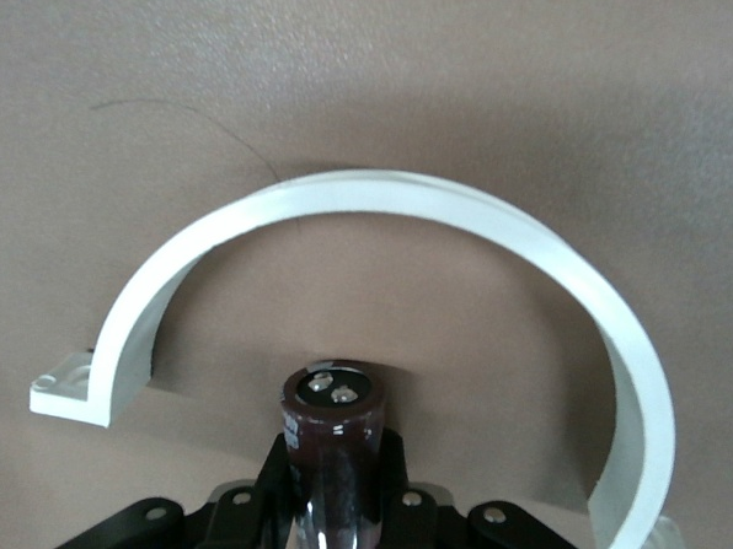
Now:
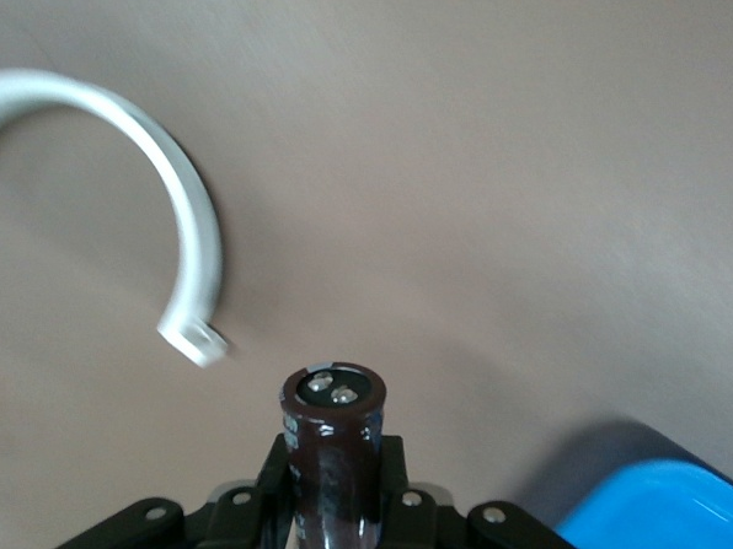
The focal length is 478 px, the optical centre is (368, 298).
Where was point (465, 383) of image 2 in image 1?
out of view
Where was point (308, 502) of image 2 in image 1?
moved
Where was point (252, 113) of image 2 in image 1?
[696, 103]
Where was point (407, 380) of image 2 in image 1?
out of view
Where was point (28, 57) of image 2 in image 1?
[211, 154]
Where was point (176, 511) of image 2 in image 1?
on the gripper
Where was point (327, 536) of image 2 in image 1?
moved
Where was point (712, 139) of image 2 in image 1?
out of view
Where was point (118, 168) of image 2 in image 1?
[418, 295]
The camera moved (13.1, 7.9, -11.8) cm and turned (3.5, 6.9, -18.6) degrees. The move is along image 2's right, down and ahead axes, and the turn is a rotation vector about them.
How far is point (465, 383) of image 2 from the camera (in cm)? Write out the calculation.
Match in image 1: out of view, so can't triangulate
Estimated depth ≈ 26.7 cm
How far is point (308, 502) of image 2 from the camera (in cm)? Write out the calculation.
Match in image 1: it moved, so can't triangulate
Estimated depth ≈ 13.7 cm
